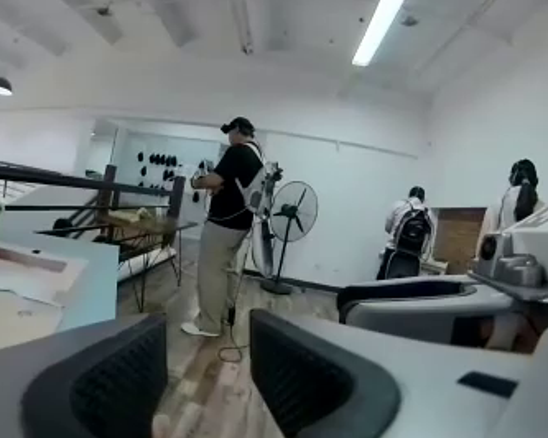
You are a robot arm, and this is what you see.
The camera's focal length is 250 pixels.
(1) distance from camera to the surface at 99,160? Use feet. Roughly is fine. Digits only.
Solution: 17
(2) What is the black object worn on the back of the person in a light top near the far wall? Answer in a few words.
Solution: A backpack
(3) What distance separates the surface at 236,12 from the camera? Use feet. Roughly is fine. Digits only.
Solution: 8
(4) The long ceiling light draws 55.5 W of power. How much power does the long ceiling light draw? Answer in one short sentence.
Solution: The long ceiling light draws 55.5 W.
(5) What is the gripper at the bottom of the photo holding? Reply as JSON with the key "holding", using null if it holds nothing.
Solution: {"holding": null}
(6) Is the surface at 399,142 more remote from the camera than the spot @ 20,275? Reply YES or NO.
Solution: YES.
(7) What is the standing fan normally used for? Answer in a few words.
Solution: Blowing air to cool people
